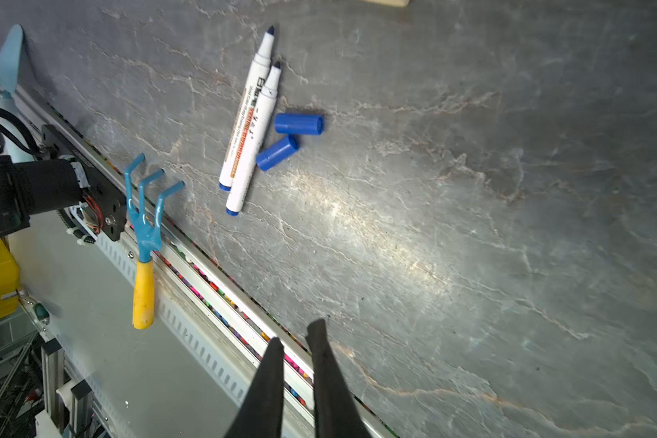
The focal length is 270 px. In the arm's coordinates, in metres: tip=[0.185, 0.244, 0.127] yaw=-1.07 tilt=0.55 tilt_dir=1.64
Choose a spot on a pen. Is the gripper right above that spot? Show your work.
Pen: pixel (262, 59)
Going straight down, the gripper lands at: (371, 239)
Error right in the picture ~ -0.081 m
Error up in the picture ~ 0.116 m
Picture right, in the arm's axes = (cos(yaw), sin(yaw)) = (cos(-1.07), sin(-1.07)) = (0.480, -0.877)
Picture up, in the arm's axes = (-sin(yaw), cos(yaw)) = (0.877, 0.480)
Move = error right * picture right + error up * picture up = -0.081 * (0.480, -0.877) + 0.116 * (0.877, 0.480) = (0.063, 0.127) m
New position = tip + move = (0.185, 0.244) + (0.063, 0.127) = (0.248, 0.371) m
Length of the move = sqrt(0.063**2 + 0.127**2) = 0.142 m
Lined up (within 0.02 m)? 0.142 >= 0.02, so no
